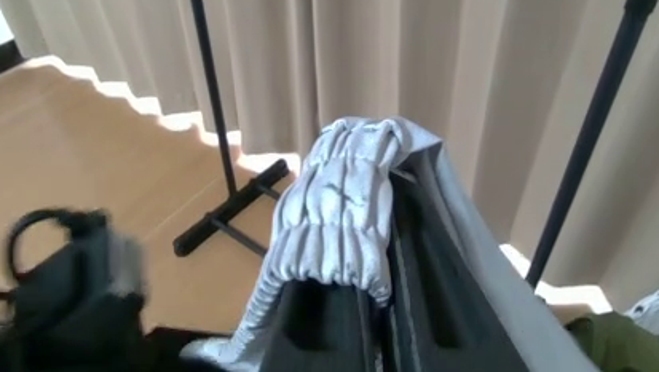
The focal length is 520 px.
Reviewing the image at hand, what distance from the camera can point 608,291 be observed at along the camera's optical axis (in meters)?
1.002

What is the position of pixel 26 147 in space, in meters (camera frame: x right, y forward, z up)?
(-0.933, 1.601, 0.117)

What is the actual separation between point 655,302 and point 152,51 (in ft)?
4.110

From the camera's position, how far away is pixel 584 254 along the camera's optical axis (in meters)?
0.986

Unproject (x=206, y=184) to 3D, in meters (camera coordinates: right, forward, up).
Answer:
(-0.330, 1.409, 0.003)

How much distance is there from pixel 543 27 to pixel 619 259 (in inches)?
18.02

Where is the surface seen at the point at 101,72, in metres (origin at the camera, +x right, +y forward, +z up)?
(-0.697, 1.606, 0.346)

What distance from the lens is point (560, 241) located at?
0.996 m

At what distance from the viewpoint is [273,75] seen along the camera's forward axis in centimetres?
119.9

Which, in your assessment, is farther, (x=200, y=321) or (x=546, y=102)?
(x=200, y=321)

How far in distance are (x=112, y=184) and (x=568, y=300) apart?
1188mm

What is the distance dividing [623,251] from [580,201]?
0.413 feet

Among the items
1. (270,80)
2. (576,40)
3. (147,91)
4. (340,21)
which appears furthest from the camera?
(147,91)

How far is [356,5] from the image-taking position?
0.929 m

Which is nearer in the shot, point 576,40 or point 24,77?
point 576,40

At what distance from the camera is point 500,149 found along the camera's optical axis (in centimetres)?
95.7

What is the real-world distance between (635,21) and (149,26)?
1.123 metres

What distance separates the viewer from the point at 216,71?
125.4 cm

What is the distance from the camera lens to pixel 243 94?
1267mm

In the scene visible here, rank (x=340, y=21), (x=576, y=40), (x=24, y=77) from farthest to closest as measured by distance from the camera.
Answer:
1. (x=24, y=77)
2. (x=340, y=21)
3. (x=576, y=40)

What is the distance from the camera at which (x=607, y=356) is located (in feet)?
1.524

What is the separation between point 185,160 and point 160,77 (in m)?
0.236

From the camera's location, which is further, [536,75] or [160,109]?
[160,109]
